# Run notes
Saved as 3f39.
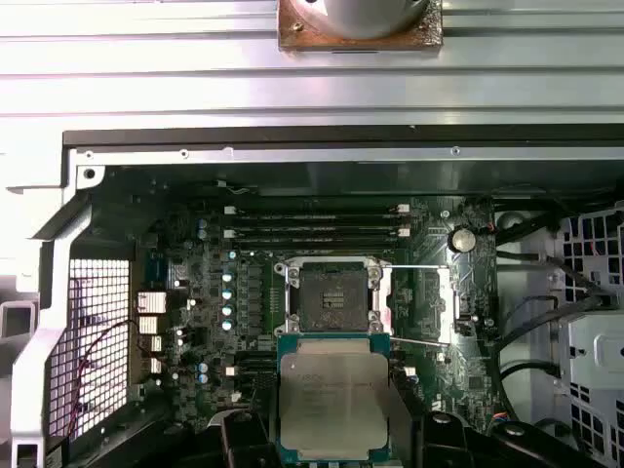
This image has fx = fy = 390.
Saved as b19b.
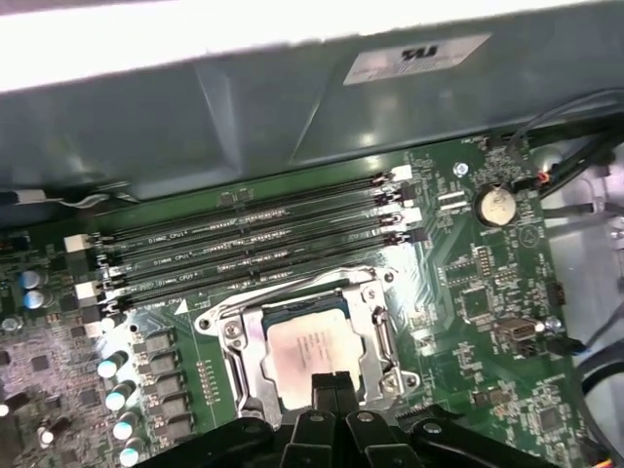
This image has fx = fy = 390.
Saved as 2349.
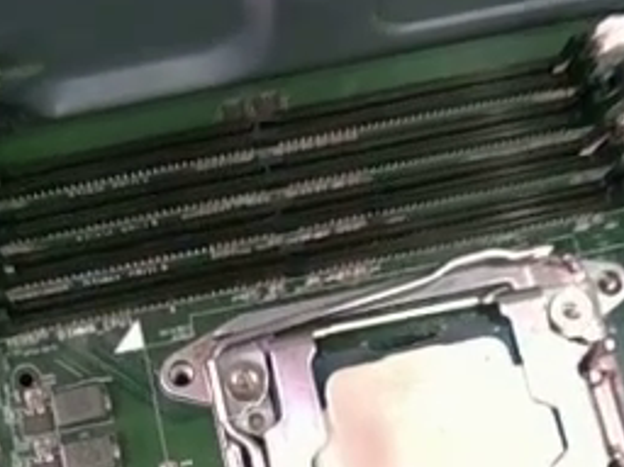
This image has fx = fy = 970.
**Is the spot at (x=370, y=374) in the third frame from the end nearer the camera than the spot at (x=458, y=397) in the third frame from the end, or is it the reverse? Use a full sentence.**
Of the spot at (x=370, y=374) in the third frame from the end and the spot at (x=458, y=397) in the third frame from the end, the shallower in depth is the spot at (x=370, y=374) in the third frame from the end.

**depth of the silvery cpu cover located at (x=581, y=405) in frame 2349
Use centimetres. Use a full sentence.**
The camera sees the silvery cpu cover located at (x=581, y=405) in frame 2349 at a depth of 20.1 cm.

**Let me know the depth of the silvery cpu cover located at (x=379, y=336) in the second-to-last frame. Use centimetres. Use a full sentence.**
From where the picture was taken, the silvery cpu cover located at (x=379, y=336) in the second-to-last frame is about 19.3 cm away.

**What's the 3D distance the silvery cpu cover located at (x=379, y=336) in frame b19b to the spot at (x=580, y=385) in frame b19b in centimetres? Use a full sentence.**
The spot at (x=580, y=385) in frame b19b lies at a distance from the silvery cpu cover located at (x=379, y=336) in frame b19b of about 11.5 cm.

